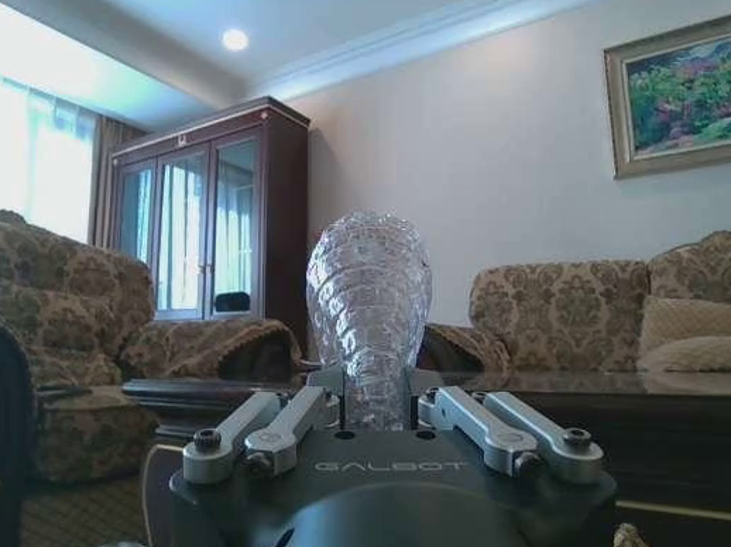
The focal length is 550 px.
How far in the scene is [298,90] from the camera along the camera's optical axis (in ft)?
12.08

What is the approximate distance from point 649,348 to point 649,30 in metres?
1.55

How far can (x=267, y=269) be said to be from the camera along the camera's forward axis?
10.198ft

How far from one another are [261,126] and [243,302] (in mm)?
1046

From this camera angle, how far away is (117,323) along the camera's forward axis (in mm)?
1921

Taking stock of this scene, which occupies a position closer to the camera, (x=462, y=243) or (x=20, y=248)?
(x=20, y=248)

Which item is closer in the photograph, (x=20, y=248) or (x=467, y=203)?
(x=20, y=248)

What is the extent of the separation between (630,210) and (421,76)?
1396 mm

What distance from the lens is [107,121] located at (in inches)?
158.65

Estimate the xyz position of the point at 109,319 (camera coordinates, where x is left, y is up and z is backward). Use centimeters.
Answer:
(87.4, -15.7, -185.2)

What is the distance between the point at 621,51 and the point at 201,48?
8.046ft

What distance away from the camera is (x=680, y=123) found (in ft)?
8.02

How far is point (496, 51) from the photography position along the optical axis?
2969mm

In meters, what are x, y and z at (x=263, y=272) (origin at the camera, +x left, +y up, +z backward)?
(0.575, 0.005, -3.086)

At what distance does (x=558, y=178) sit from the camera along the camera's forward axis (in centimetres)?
270.5

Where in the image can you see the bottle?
(369, 310)

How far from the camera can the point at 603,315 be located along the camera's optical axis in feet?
7.29
